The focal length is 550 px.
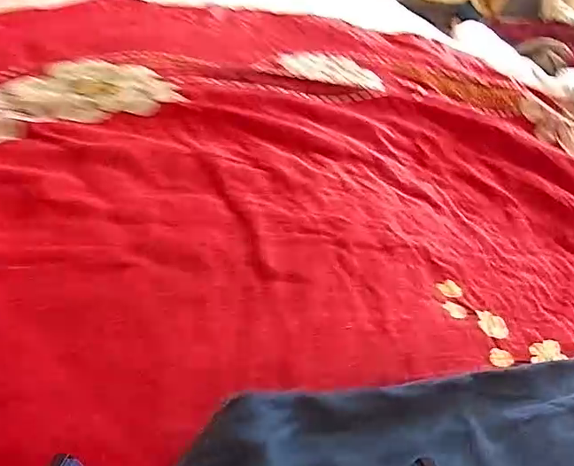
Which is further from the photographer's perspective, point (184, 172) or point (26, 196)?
point (184, 172)

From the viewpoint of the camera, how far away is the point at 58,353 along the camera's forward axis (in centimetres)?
20.1

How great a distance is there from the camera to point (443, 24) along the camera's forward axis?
1.630 metres

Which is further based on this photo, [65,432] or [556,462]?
[556,462]

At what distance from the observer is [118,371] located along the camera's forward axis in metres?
0.204

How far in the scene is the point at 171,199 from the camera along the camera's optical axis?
292 millimetres

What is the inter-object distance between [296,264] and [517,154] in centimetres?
27.3

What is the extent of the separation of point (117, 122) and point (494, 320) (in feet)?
0.870

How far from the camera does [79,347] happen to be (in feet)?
0.676

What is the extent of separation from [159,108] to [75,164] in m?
0.090

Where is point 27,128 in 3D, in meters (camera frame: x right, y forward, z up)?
(-0.166, 0.322, 0.073)

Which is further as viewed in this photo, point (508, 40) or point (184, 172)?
point (508, 40)

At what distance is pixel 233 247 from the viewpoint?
0.903 ft

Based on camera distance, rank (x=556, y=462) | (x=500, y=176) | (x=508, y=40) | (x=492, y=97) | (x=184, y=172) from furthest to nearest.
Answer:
1. (x=508, y=40)
2. (x=492, y=97)
3. (x=500, y=176)
4. (x=184, y=172)
5. (x=556, y=462)

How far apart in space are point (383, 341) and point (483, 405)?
0.058m

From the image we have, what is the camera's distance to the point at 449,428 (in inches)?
7.87

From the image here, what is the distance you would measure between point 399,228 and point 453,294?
0.178 feet

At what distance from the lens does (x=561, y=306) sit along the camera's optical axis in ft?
1.027

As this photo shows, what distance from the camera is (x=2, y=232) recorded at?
0.239m

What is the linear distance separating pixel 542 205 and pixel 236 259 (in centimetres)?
26.8

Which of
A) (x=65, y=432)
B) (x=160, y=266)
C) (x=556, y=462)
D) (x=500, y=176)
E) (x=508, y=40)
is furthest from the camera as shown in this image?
(x=508, y=40)

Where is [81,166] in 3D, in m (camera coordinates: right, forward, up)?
(-0.115, 0.295, 0.041)

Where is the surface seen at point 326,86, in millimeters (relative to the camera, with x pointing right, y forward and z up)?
(35, 464, 129)
